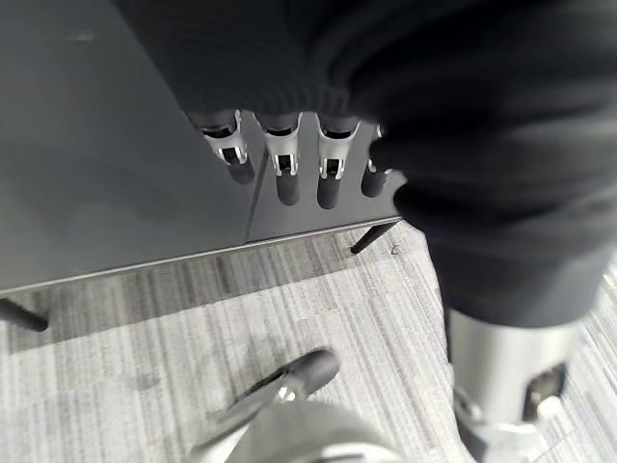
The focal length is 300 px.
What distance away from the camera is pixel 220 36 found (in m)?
0.061

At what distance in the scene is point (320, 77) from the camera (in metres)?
0.066

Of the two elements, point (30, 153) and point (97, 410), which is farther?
point (97, 410)

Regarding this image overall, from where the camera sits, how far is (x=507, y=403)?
0.241 feet

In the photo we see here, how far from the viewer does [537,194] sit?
50mm

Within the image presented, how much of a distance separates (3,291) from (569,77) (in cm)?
54.4

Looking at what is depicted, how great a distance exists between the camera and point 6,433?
0.502 meters

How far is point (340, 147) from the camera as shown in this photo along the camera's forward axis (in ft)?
0.472

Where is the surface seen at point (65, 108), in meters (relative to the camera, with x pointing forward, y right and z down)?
(0.219, -0.182, -0.102)

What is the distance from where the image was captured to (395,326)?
2.522ft

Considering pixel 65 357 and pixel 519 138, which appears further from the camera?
pixel 65 357

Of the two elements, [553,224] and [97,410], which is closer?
[553,224]

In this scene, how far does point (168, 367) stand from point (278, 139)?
597 mm

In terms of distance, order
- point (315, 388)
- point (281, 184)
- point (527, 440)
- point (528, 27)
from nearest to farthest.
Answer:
1. point (528, 27)
2. point (527, 440)
3. point (281, 184)
4. point (315, 388)

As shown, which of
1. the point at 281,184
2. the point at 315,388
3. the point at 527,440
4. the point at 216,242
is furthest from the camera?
the point at 315,388

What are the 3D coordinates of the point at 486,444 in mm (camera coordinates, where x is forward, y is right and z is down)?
(94, 53, 61)

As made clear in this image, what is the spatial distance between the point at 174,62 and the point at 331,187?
113mm

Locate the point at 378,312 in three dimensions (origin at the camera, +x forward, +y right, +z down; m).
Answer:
(0.773, 0.162, 0.161)

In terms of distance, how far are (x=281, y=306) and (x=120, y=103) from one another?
0.539m

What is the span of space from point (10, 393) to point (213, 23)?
2.486 feet

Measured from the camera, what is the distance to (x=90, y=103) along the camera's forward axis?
0.222 metres

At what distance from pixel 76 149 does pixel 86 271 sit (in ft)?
0.717

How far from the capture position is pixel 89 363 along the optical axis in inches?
22.37
